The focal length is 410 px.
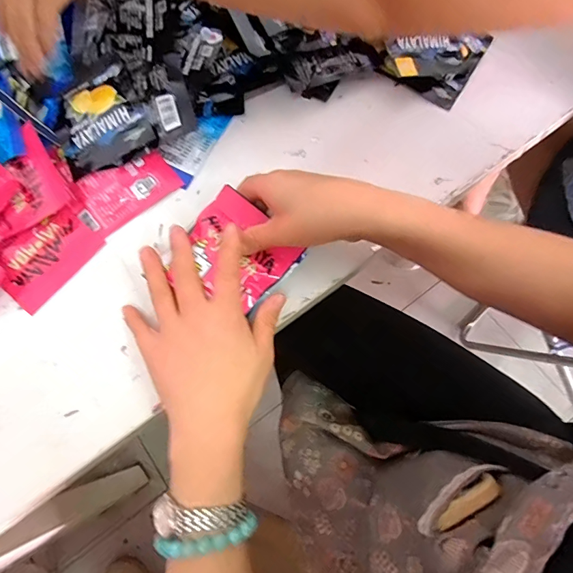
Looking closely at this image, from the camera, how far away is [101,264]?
37.0 cm

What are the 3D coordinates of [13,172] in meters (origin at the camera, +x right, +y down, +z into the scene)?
(-0.248, -0.104, 0.372)

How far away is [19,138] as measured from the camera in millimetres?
374

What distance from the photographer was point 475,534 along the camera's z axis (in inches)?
13.40

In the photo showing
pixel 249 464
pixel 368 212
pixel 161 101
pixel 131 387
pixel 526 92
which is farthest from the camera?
pixel 249 464

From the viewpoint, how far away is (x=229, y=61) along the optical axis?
1.347 feet

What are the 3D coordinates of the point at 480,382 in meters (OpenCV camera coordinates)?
(0.233, 0.115, 0.491)

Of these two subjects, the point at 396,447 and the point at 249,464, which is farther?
the point at 249,464

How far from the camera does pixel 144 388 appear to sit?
1.100 ft

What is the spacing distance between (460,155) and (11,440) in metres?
0.46

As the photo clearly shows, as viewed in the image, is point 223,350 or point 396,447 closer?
point 223,350

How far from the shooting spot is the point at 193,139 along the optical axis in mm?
403

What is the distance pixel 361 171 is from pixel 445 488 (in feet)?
1.00

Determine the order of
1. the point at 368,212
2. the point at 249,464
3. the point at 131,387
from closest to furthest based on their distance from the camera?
the point at 368,212 < the point at 131,387 < the point at 249,464

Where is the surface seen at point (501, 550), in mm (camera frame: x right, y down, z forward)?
(145, 178, 277)

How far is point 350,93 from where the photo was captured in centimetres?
42.2

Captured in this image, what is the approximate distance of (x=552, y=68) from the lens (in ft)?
1.36

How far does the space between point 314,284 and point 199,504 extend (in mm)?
188

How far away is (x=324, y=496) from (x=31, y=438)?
0.31 metres

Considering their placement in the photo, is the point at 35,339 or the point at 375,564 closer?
the point at 35,339

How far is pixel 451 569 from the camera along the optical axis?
32.8 centimetres

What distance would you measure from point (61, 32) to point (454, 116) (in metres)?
0.41

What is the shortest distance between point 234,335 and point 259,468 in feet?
2.62
